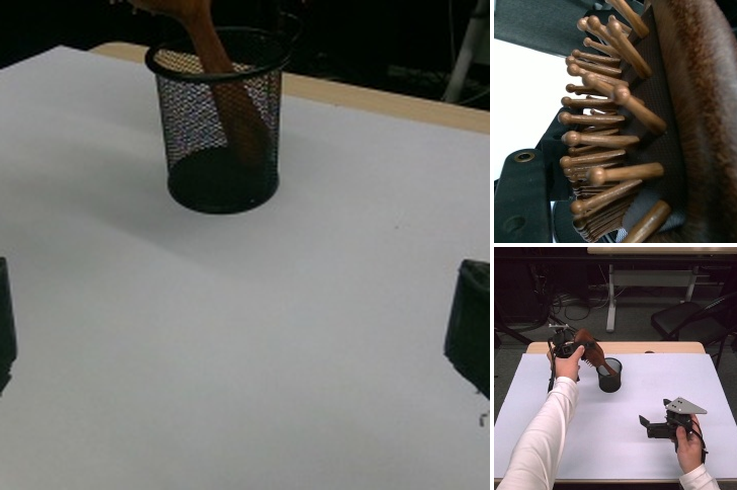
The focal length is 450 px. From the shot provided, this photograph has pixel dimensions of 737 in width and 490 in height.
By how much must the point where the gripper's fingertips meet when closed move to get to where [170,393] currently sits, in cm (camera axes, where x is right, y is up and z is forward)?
(-3.0, -6.3, 9.4)

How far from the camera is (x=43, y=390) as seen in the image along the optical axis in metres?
0.204

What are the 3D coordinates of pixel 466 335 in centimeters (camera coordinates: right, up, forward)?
(3.9, -1.6, 8.4)

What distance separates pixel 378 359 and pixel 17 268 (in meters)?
0.216

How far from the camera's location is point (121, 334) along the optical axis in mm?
231

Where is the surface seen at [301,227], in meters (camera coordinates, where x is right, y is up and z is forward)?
(0.036, 0.011, 0.296)

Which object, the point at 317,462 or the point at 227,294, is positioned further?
the point at 227,294

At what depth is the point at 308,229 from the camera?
0.969ft

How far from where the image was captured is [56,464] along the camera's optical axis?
7.06 inches

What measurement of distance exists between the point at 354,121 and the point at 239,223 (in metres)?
0.173

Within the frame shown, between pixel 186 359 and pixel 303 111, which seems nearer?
pixel 186 359

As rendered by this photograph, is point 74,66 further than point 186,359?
Yes

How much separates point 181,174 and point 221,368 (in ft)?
0.461

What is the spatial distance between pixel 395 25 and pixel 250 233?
151.5cm

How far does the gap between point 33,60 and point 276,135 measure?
16.31 inches

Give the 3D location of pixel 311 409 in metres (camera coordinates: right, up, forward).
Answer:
(0.029, -0.073, 0.203)

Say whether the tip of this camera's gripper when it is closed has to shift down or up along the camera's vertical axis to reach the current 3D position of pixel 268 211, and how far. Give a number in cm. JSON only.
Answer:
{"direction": "up", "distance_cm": 3.0}

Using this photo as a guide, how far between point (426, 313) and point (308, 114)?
0.766 ft

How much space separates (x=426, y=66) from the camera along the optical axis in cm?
180.6

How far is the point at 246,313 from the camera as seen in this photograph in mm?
243

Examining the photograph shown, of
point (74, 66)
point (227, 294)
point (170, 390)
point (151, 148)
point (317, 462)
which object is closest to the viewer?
point (317, 462)

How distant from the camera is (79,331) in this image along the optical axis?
231 mm

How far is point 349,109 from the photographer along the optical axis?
0.424 meters

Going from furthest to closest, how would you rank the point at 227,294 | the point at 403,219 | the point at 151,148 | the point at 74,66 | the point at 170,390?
1. the point at 74,66
2. the point at 151,148
3. the point at 403,219
4. the point at 227,294
5. the point at 170,390

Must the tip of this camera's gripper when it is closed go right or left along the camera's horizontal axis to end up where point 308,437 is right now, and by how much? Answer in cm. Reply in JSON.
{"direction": "right", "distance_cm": 3.2}

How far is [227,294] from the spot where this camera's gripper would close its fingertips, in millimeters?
142

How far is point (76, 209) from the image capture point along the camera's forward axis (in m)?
0.311
